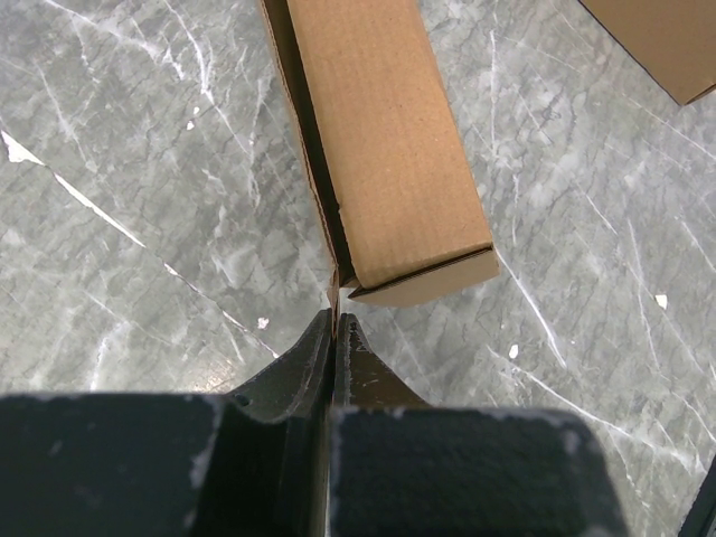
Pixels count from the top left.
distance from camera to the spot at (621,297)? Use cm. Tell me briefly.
Close to 26.8cm.
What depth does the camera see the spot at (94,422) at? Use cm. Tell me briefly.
That's 3.2cm.
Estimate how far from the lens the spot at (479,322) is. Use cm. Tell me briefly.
Looks like 25.1cm.
